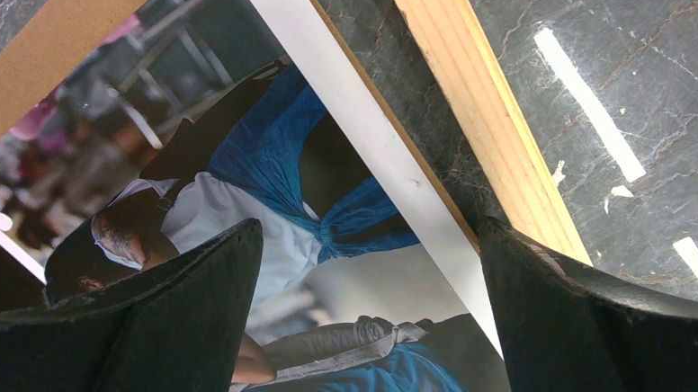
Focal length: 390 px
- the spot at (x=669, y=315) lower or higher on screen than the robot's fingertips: lower
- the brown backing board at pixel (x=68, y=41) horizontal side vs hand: left
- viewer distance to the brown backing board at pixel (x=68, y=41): 0.14 meters
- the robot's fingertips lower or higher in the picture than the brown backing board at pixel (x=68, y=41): lower
